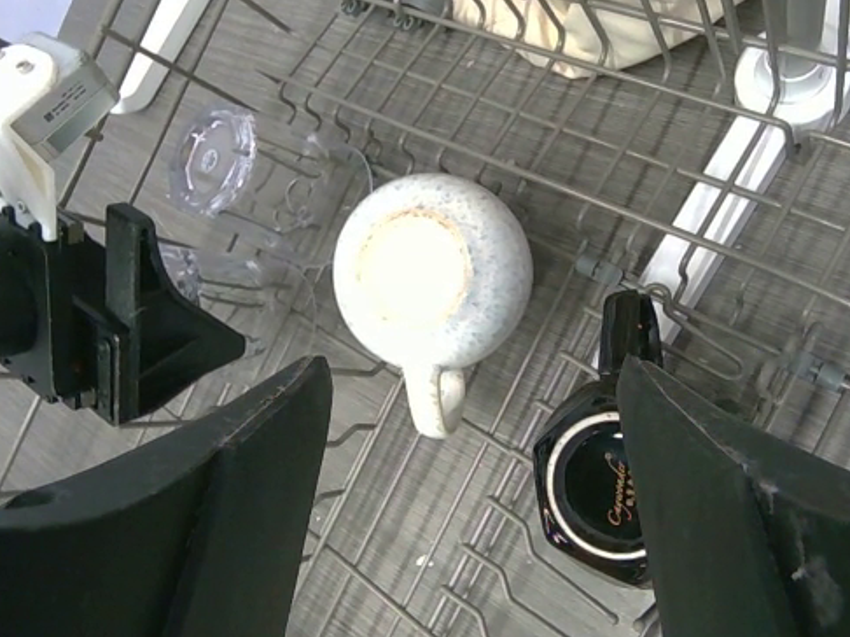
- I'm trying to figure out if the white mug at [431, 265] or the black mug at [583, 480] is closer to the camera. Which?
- the black mug
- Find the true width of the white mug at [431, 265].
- 8.9 centimetres
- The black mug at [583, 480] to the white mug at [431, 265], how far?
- 11.8 centimetres
